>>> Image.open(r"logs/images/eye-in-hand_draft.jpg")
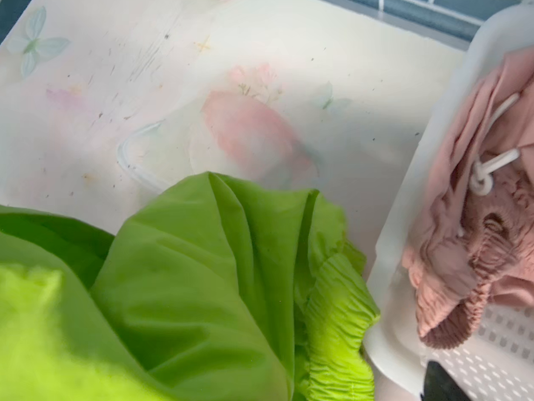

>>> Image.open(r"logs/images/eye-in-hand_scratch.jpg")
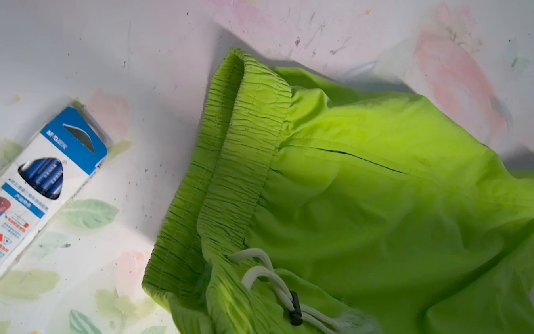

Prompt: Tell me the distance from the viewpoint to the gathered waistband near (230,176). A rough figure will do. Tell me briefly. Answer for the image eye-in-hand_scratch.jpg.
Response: Estimated at 24 cm.

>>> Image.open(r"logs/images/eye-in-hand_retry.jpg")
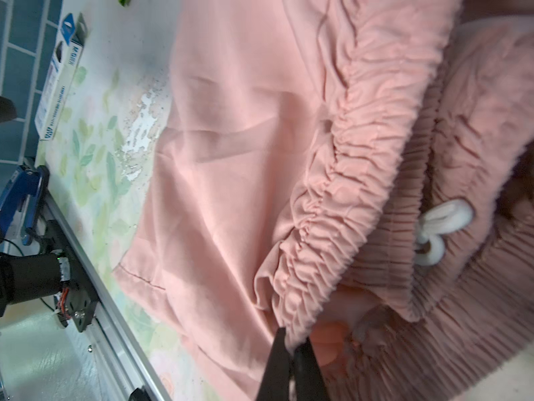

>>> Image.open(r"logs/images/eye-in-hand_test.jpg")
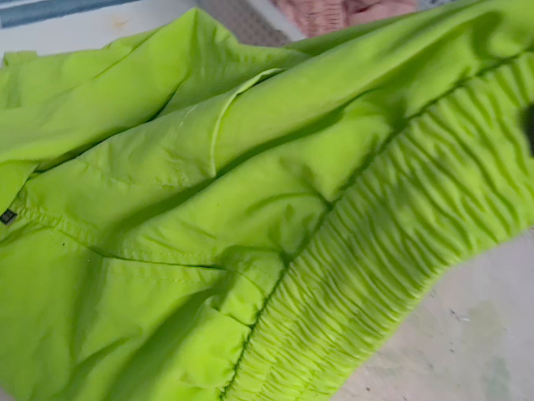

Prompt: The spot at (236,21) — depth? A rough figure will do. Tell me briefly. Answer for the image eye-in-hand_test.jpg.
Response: Looks like 46 cm.

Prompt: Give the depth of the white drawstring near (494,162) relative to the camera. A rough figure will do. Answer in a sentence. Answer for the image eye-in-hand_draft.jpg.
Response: Its depth is about 17 cm.

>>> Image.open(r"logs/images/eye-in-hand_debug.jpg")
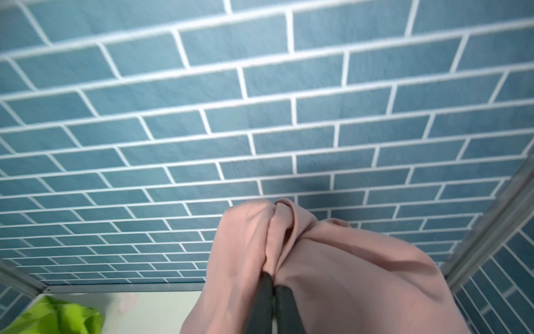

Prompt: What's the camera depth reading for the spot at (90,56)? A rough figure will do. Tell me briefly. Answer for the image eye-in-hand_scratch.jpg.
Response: Close to 22 cm.

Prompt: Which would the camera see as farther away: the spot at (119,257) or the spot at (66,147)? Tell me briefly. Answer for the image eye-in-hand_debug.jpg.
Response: Probably the spot at (119,257).

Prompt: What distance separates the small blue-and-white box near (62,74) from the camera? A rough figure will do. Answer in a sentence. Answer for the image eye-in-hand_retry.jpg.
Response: The small blue-and-white box near (62,74) sits about 40 cm away.

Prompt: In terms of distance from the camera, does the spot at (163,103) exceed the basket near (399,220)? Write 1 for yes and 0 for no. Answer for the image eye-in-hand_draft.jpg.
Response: 1

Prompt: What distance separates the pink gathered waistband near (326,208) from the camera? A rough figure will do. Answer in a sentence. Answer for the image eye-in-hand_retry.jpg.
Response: That's 8 cm.

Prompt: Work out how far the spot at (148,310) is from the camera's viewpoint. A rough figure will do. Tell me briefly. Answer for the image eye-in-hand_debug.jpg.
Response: Looks like 50 cm.

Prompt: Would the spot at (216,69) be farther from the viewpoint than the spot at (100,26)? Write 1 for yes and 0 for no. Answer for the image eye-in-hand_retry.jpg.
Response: 0

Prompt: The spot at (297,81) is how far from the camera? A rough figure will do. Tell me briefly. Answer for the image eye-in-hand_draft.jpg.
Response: 36 cm.

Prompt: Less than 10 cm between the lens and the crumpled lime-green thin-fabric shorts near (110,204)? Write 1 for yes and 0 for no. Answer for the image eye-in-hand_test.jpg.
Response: 0

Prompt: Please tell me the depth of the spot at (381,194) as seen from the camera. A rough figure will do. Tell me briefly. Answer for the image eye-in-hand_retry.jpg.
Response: Around 7 cm.

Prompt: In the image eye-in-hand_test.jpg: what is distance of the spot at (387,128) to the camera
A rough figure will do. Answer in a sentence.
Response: It's about 15 cm away.

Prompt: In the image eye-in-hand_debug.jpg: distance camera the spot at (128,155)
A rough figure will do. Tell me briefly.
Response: Depth: 30 cm.

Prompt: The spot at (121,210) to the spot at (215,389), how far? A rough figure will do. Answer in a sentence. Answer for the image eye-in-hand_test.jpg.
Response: I get 10 cm.

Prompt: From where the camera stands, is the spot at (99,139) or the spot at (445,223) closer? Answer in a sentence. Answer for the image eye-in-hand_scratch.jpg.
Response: That's the spot at (99,139).

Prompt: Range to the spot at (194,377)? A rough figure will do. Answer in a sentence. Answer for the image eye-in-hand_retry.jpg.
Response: It's about 24 cm away.

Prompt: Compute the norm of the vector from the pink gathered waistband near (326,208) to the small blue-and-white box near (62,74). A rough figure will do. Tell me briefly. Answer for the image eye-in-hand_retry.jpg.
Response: 51 cm

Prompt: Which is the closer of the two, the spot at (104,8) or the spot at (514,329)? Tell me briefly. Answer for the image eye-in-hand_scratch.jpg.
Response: The spot at (104,8), it seems.

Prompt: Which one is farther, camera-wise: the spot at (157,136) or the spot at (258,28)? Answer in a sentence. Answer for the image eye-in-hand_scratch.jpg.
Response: The spot at (258,28) is farther.

